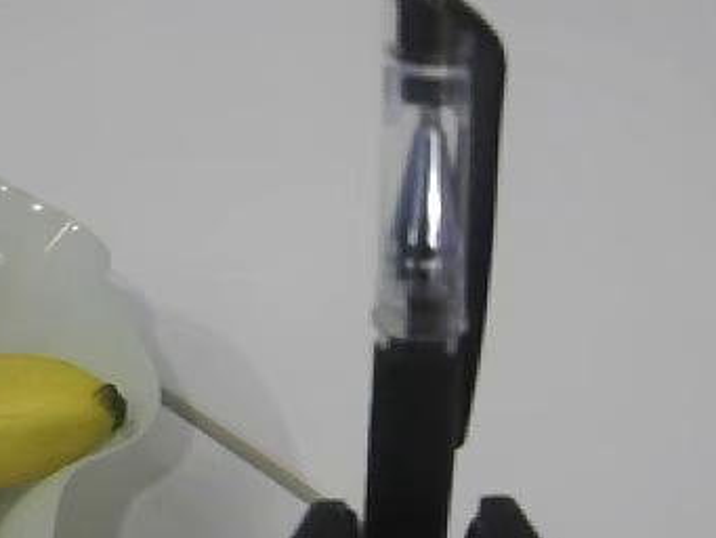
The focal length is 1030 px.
estimated 3D distance, the surface at <274, 158> to the surface at <441, 207> (millimeters): 384
true distance the surface at <337, 282> to the pen at pixel <425, 225> (millimeters): 311
viewer distance to the pen at pixel <425, 225> (millimeters): 99
depth order the surface at <441, 207> vs the surface at <337, 282> - farther: surface at <337, 282>
the surface at <274, 158> depth value (millimeters): 478
the surface at <95, 293> camera range (millimeters): 314
the surface at <257, 154> camera distance (millimeters): 478
